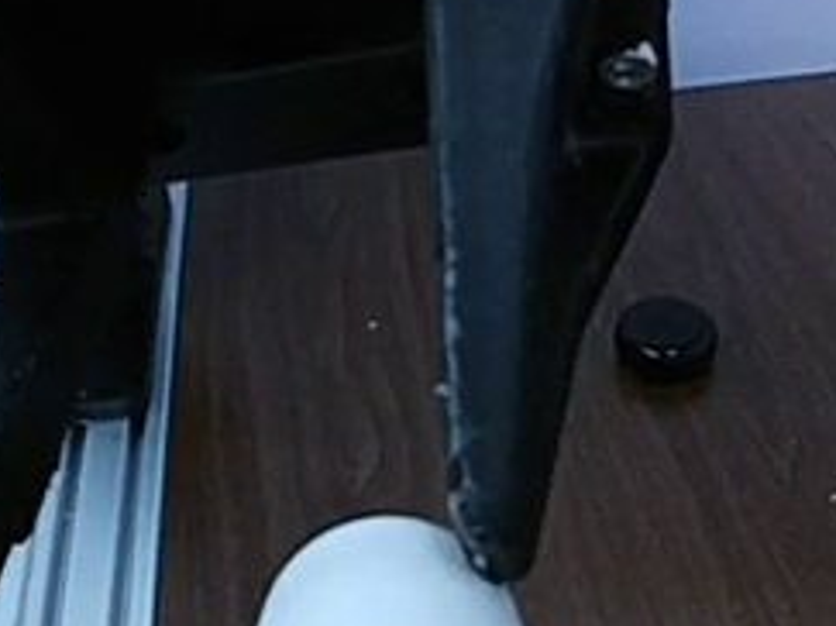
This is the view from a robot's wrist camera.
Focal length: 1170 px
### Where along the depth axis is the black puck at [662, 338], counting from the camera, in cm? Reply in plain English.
In this image, the depth of the black puck at [662, 338] is roughly 53.9 cm.

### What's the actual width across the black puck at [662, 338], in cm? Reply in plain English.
The width of the black puck at [662, 338] is 4.8 cm.

